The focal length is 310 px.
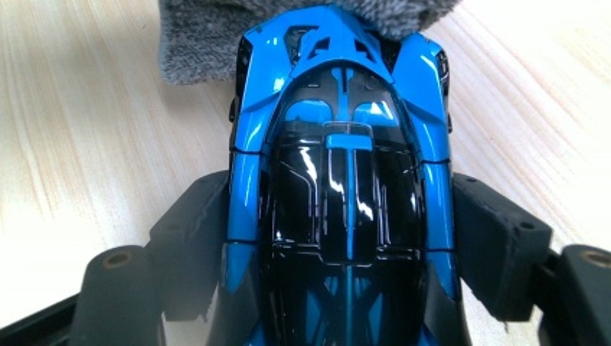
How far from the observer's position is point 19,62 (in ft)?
0.682

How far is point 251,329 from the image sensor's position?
7.1cm

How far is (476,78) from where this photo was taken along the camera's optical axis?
0.192 m

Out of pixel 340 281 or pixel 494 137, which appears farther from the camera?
pixel 494 137

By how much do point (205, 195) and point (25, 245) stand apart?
6.04 inches

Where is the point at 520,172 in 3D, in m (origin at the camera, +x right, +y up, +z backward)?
(0.117, 0.000, -0.169)

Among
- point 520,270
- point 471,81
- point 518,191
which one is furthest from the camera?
point 471,81

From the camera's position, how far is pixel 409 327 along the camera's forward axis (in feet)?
0.245

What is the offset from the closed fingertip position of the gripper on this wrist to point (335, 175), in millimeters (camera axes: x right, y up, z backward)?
(-1, 6, 36)

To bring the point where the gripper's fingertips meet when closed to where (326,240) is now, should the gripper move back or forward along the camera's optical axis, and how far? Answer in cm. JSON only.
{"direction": "back", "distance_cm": 3.7}

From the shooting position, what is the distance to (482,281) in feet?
0.231

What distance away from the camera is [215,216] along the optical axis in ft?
0.242

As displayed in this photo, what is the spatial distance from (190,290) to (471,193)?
68mm

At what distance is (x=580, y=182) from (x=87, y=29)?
32.1cm

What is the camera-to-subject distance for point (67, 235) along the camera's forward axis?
0.537 feet

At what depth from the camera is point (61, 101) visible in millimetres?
196

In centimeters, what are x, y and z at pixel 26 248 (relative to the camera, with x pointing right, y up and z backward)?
(-14.5, -4.0, -16.2)

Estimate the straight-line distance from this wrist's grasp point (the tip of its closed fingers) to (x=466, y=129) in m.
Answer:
0.112

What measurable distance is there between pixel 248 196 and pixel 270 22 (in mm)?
51

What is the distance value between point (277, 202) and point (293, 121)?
21mm

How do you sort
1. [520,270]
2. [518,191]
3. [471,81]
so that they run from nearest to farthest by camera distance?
1. [520,270]
2. [518,191]
3. [471,81]

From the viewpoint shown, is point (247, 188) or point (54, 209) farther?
point (54, 209)

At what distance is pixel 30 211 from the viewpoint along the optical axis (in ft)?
0.556

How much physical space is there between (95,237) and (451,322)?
17.0 cm

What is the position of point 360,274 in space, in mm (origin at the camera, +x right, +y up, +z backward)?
(13, -24, -75)

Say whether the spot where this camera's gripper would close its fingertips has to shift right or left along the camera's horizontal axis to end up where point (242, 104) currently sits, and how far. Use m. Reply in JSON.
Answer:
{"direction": "left", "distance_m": 0.025}

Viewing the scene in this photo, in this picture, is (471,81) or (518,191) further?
(471,81)
